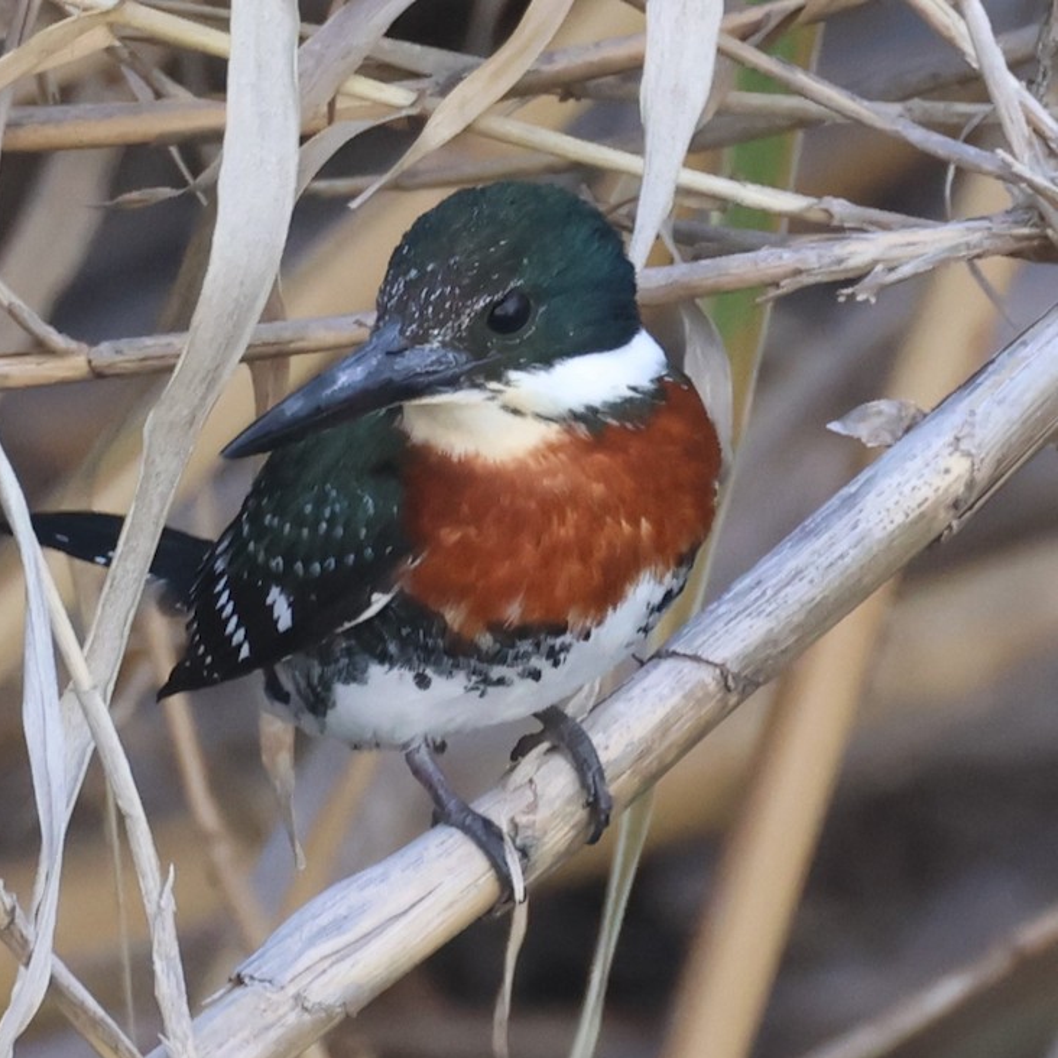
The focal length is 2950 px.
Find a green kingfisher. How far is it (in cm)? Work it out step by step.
Pixel: (457, 500)
Edges: (295, 719), (628, 260)
Size in the image = √((628 − 295)² + (719 − 260)²) = 567 px
Physical size ≈ 9.9 cm
Depth = focal length × physical size ÷ size in the image = 2950 × 9.9 ÷ 567 = 51.5 cm
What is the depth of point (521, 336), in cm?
49.4
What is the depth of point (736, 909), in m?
0.534
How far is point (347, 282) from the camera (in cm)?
60.2
